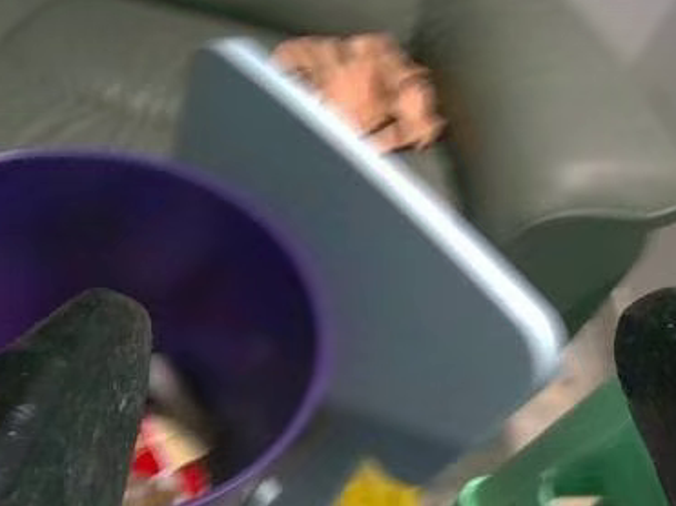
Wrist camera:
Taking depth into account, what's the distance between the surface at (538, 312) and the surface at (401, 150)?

471 mm

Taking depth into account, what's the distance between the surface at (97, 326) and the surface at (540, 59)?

912 mm

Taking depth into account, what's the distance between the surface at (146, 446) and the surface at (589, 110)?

609 mm

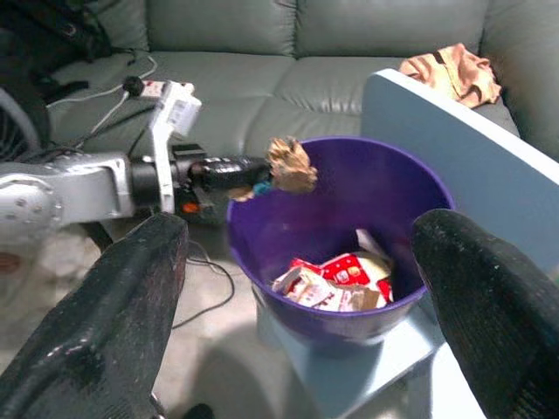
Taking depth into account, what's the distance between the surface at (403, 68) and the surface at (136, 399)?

948 mm

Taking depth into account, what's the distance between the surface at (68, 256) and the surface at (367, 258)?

1047 mm

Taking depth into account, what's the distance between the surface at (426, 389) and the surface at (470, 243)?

812 mm

